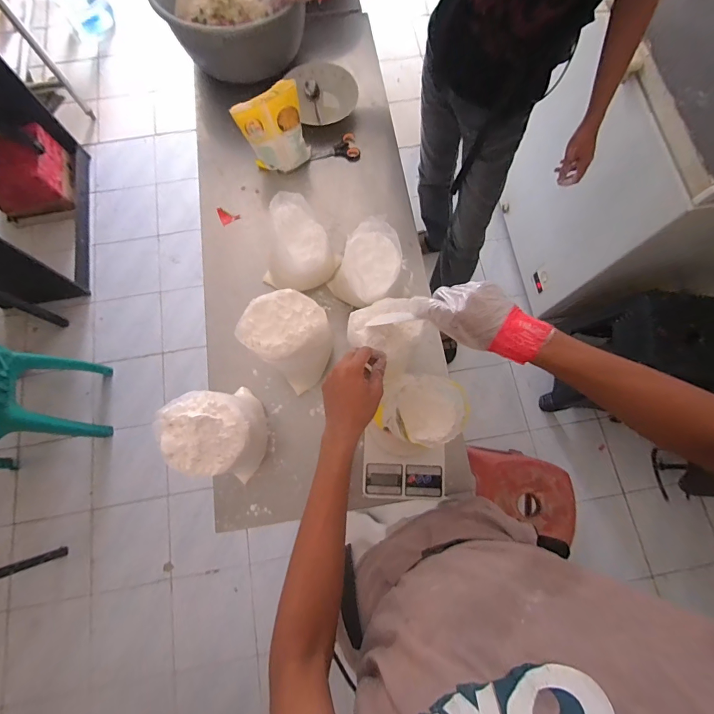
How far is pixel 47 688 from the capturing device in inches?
50.16

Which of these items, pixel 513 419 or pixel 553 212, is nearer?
pixel 553 212

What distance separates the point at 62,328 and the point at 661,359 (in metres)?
2.339

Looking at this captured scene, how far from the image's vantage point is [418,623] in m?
0.351

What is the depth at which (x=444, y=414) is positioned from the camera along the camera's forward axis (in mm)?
593

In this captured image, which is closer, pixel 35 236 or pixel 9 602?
pixel 9 602

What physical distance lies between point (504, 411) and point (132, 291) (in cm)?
178.1

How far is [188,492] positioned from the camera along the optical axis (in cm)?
147.8

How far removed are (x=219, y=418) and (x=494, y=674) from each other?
430 millimetres

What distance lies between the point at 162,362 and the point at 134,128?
135.5 centimetres

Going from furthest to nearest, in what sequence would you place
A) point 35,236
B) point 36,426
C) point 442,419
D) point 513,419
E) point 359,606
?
point 35,236, point 513,419, point 36,426, point 442,419, point 359,606

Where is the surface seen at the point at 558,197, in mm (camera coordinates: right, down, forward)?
(732, -578, 1308)

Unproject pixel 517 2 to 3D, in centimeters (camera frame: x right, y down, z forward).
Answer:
(29.9, -66.0, 67.0)

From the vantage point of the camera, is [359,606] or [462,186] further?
[462,186]

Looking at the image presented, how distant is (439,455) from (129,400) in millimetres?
1444

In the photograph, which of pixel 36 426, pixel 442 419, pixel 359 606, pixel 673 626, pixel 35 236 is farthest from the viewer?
pixel 35 236

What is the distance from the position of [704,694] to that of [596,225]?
1.353m

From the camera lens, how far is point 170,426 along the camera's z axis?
21.57 inches

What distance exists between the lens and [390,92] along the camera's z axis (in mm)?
2026

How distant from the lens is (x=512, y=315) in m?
0.464

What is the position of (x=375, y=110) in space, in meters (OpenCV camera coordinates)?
(0.048, -0.635, 0.930)

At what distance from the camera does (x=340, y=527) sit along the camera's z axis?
44.4 cm

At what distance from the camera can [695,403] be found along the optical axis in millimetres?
370
